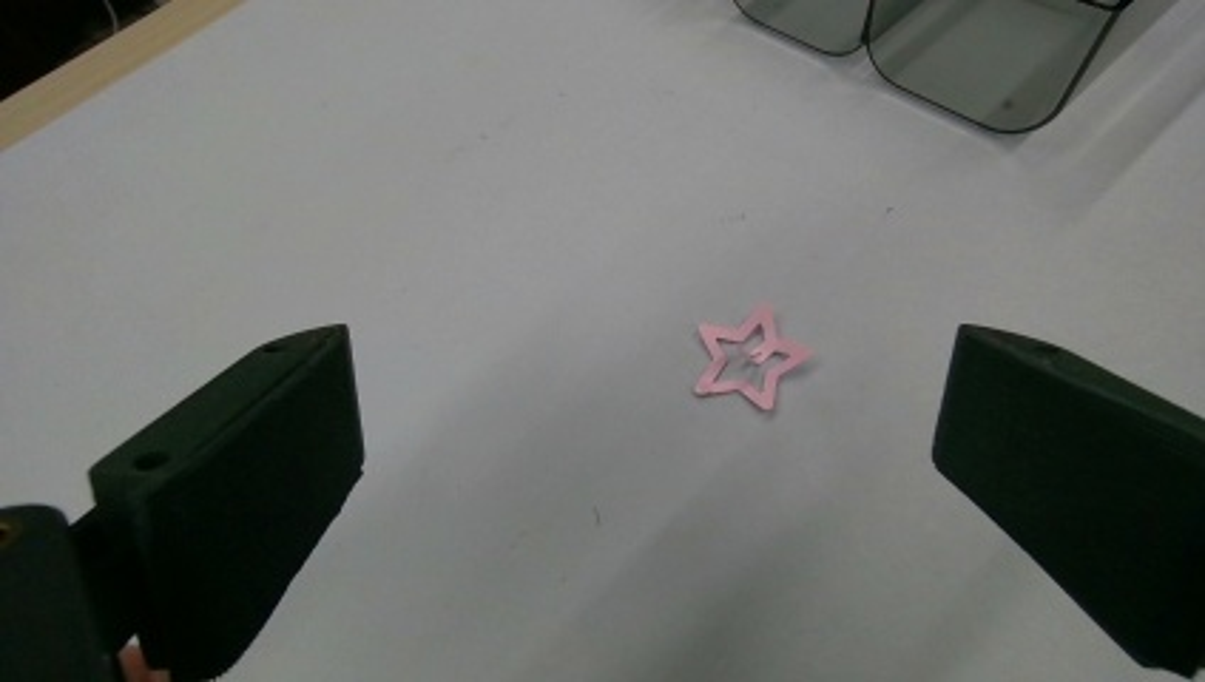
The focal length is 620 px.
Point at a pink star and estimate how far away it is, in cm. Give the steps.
Position in the image: (777, 345)
Opposite edges: (710, 355), (807, 359)
Span in the image = sqrt((807 - 710)^2 + (359 - 355)^2) = 97 px
Physical span ≈ 2.5 cm
Depth = focal length * physical span / span in the image = 620 * 2.5 / 97 = 16.0 cm
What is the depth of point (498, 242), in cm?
20.2
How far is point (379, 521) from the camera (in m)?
0.162
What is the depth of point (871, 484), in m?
0.145
